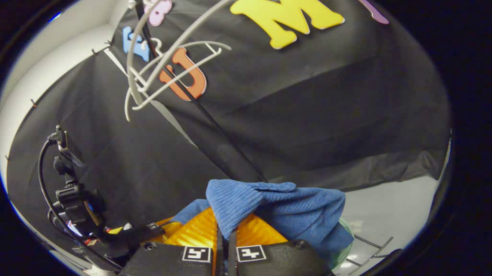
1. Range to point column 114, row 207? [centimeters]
68.9
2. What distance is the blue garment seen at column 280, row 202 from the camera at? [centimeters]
13.3
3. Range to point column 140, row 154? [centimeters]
85.3
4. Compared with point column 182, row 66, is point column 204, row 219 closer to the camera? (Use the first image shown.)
yes
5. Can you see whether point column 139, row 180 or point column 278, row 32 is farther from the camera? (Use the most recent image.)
point column 139, row 180
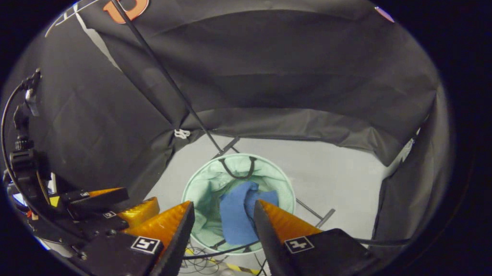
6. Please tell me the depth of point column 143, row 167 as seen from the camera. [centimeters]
100.2
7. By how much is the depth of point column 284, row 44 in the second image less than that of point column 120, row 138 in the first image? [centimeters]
35.4
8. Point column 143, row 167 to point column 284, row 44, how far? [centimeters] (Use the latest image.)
127.5
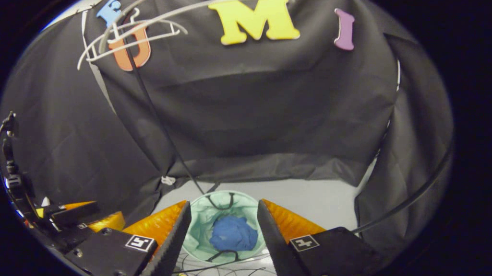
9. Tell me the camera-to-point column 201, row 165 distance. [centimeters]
92.1
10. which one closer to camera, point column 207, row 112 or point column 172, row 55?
point column 172, row 55
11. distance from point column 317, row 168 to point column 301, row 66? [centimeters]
68.3
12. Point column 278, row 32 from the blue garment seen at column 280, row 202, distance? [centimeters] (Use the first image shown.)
57.4
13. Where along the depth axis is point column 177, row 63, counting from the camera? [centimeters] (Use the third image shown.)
53.5
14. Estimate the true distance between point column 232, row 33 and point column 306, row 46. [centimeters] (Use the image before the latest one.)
26.2
